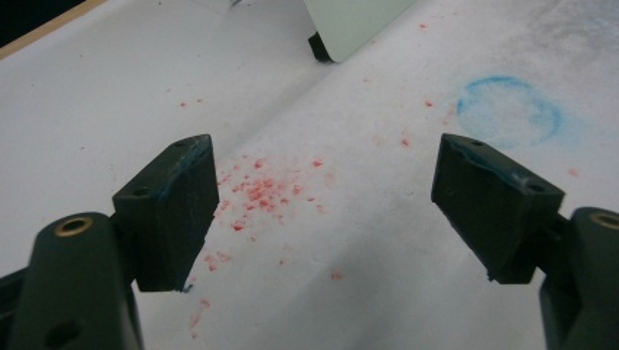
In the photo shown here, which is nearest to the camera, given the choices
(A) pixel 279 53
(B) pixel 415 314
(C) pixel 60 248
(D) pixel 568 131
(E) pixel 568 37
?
(C) pixel 60 248

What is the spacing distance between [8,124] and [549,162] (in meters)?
0.365

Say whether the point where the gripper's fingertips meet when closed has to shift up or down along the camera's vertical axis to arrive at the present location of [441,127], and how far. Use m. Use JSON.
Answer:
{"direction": "up", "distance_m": 0.020}

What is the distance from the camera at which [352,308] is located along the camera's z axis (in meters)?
0.124

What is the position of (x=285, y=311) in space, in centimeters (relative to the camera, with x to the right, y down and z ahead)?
(-1.0, 5.5, 12.8)

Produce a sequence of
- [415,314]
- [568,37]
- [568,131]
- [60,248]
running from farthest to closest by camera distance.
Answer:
[568,37] > [568,131] > [415,314] > [60,248]

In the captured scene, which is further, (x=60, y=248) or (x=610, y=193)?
(x=610, y=193)

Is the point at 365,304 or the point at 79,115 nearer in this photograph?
the point at 365,304

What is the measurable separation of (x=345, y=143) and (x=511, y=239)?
0.334 ft

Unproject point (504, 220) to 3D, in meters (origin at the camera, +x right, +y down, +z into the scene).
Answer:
(0.049, 0.012, 0.080)

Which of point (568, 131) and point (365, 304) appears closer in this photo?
point (365, 304)

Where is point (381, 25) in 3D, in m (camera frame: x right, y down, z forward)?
(0.049, -0.102, 0.214)

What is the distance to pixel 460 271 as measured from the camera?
12.3cm

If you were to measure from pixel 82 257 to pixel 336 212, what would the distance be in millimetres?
103

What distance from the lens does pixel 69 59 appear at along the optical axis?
0.953ft

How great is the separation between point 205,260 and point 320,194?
6.3 cm

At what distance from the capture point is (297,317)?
0.126 meters

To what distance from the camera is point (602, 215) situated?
72 millimetres

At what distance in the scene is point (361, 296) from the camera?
12.6cm

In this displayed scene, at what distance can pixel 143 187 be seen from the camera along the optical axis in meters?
0.076

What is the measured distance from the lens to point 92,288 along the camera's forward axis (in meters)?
0.055

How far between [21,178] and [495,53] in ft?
1.016

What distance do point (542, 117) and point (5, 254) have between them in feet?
0.965

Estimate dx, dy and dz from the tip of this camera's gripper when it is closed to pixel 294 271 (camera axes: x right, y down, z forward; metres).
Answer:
(-0.011, 0.046, 0.029)

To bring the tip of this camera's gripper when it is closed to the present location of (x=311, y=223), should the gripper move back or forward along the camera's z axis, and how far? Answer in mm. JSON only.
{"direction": "forward", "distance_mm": 40}

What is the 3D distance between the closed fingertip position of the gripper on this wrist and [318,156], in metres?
0.060

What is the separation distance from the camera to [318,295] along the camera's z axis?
0.129 metres
